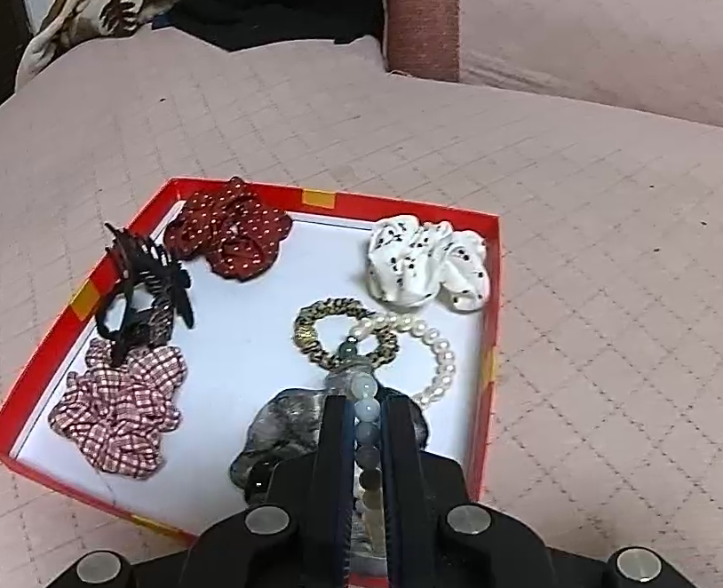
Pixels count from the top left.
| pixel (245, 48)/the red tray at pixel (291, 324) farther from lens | pixel (245, 48) |
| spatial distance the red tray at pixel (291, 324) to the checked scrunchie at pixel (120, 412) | 12.3 cm |
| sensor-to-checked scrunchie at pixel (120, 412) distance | 26.4 cm |
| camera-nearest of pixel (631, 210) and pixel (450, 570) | pixel (450, 570) |
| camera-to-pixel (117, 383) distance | 27.7 cm |
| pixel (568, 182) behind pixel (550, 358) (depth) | 13.0 cm |
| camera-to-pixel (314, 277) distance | 37.3 cm |
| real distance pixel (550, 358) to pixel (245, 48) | 56.0 cm |
